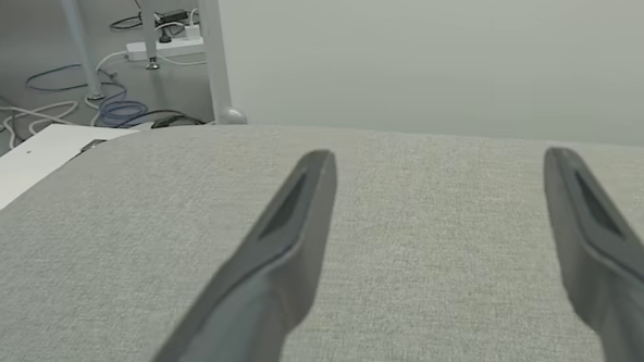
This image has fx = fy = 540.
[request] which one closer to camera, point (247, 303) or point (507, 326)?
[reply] point (247, 303)
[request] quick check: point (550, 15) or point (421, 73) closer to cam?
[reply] point (550, 15)
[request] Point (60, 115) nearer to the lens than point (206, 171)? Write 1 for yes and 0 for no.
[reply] 0
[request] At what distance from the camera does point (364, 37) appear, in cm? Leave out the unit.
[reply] 71.5
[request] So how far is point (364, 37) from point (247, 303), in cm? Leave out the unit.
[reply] 68.1
